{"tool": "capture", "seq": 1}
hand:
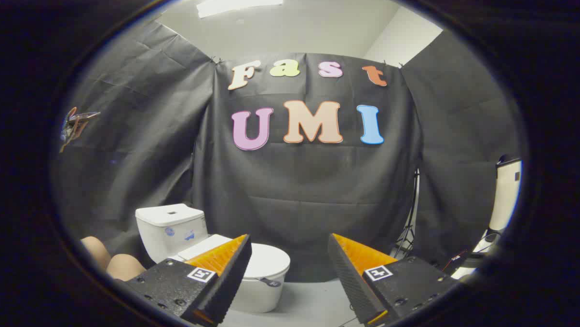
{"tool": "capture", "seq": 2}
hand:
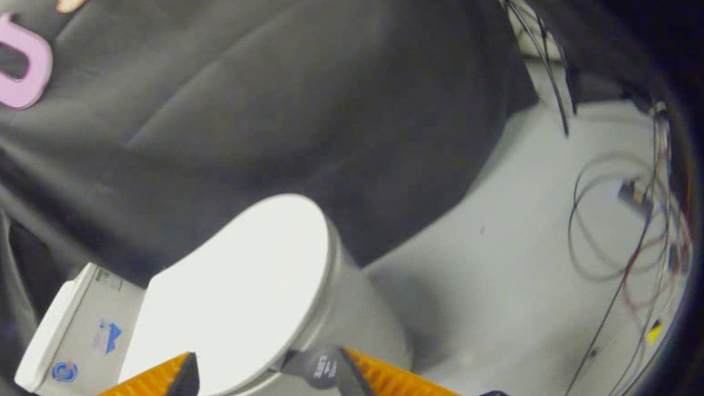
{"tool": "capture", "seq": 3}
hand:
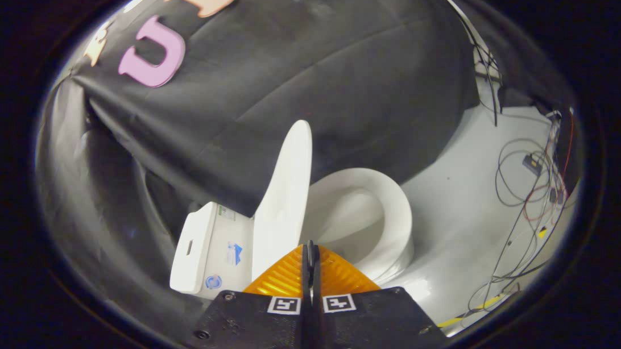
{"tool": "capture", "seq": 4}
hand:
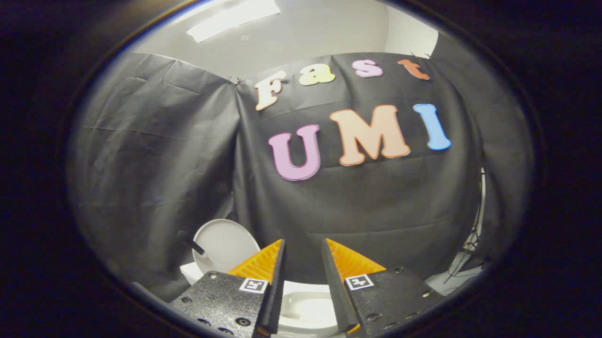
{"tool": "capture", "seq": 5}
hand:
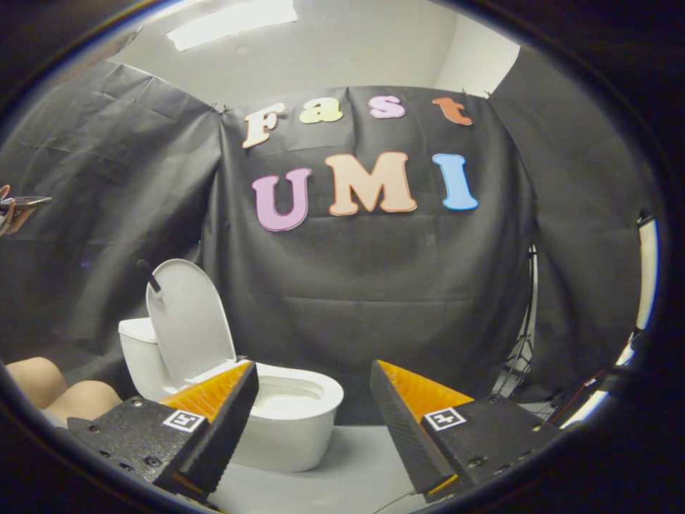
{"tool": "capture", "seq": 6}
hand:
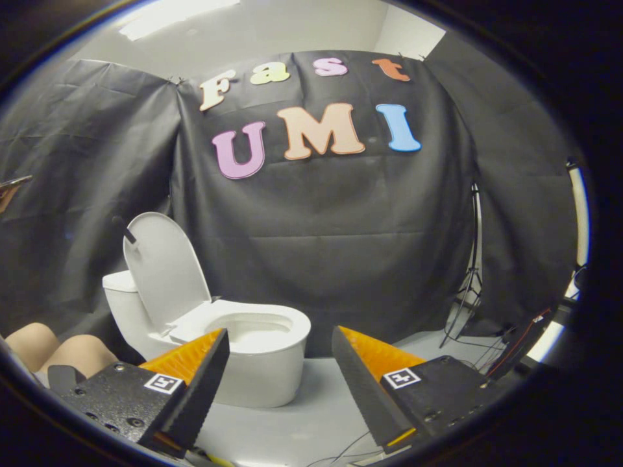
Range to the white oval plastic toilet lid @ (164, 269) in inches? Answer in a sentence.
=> The camera's distance to the white oval plastic toilet lid @ (164, 269) comes out to 23.0 inches.
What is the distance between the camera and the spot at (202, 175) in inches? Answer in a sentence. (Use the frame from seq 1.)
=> The photo places the spot at (202, 175) at a depth of 33.7 inches.
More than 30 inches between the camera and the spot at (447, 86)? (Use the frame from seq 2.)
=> No.
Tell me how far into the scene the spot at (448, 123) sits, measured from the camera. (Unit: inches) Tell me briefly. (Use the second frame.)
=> The depth of the spot at (448, 123) is 21.2 inches.
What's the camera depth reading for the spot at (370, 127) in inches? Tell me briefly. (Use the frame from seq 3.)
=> The depth of the spot at (370, 127) is 18.1 inches.
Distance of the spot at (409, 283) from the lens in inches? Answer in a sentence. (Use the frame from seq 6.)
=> The estimated depth of the spot at (409, 283) from the camera is 32.7 inches.
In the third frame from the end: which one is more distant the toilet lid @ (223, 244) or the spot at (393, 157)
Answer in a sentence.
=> Of the toilet lid @ (223, 244) and the spot at (393, 157), the more remote from the camera is the spot at (393, 157).
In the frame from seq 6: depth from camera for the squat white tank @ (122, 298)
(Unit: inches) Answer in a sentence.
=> The camera is separated from the squat white tank @ (122, 298) by 16.6 inches.
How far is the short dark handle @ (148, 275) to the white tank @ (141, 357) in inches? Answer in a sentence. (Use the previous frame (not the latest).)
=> The Euclidean distance from the short dark handle @ (148, 275) to the white tank @ (141, 357) measures 11.8 inches.
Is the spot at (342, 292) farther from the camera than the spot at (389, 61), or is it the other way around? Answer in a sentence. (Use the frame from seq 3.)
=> As for the spot at (342, 292) and the spot at (389, 61), the farther away is the spot at (389, 61).
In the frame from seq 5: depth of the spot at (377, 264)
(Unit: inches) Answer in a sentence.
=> In camera coordinates, the spot at (377, 264) has a depth of 33.7 inches.
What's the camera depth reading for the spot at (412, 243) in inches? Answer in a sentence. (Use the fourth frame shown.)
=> The spot at (412, 243) lies at roughly 20.6 inches from the camera.
